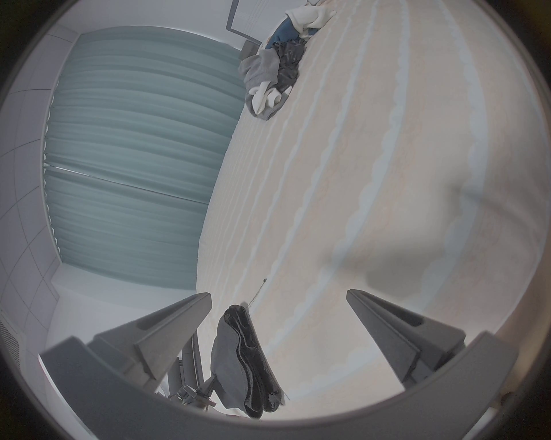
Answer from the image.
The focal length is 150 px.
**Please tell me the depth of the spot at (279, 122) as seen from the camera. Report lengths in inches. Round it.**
The depth of the spot at (279, 122) is 12 in.

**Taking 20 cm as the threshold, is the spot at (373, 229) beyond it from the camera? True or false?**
False.

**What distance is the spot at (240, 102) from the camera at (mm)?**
Measured from the camera, the spot at (240, 102) is 1248 mm away.

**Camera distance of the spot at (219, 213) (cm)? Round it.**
The range from the camera to the spot at (219, 213) is 68 cm.

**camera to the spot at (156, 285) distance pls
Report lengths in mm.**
The spot at (156, 285) lies at roughly 1876 mm from the camera.

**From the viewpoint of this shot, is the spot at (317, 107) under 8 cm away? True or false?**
False.

